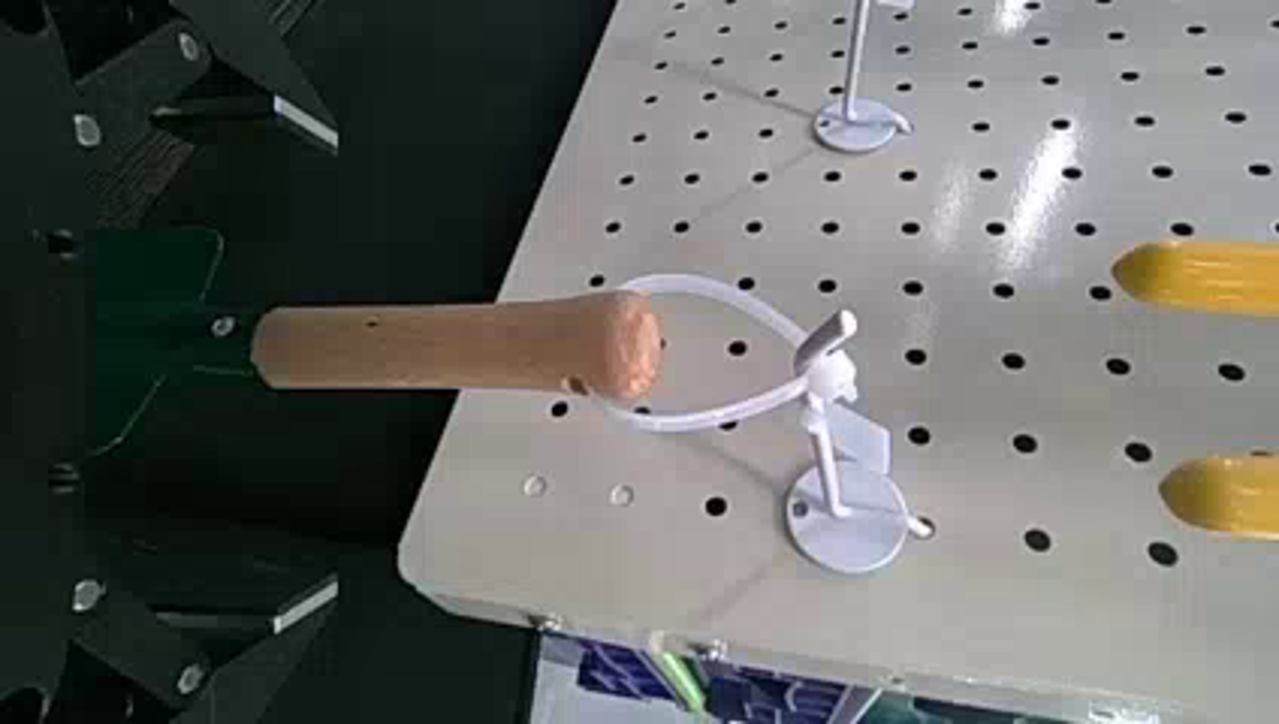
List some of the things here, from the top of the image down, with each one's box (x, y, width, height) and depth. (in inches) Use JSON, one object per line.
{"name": "white pegboard hook", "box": [814, 0, 100, 154], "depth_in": 10.8}
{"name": "yellow handle", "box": [1113, 241, 166, 76], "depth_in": 4.2}
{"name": "yellow handle", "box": [1161, 456, 118, 84], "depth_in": 3.5}

